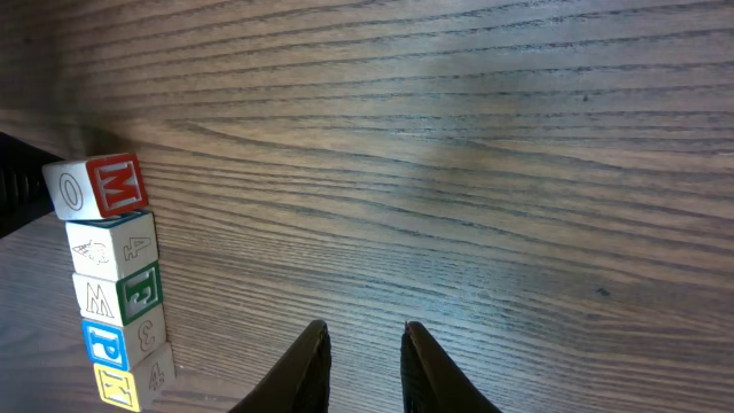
1. If horizontal pixel positions are counted from the image's right edge, is the red drawing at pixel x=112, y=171's value larger or smaller than the gripper's? Format: JSON
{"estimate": "larger"}
2. If a vertical line through the gripper splits the frame and I delete the piece holding the red drawing, is it the right or left piece that gets deleted? Format: JSON
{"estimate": "left"}
